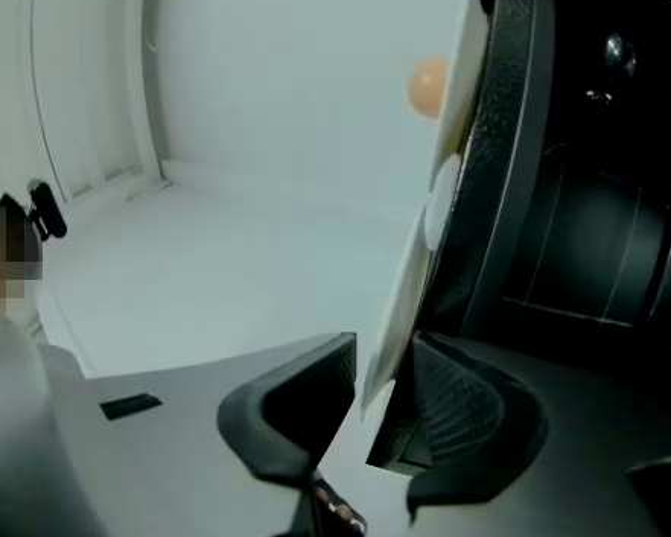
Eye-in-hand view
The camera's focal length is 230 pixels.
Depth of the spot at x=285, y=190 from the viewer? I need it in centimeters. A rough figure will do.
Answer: 97 centimeters
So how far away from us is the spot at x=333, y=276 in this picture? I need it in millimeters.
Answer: 805 millimeters
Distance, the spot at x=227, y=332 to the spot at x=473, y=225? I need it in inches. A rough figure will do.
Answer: 28 inches
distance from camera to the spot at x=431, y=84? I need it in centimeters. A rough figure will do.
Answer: 9 centimeters
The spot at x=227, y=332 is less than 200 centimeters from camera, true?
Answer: yes
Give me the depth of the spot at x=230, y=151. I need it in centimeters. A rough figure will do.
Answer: 99 centimeters
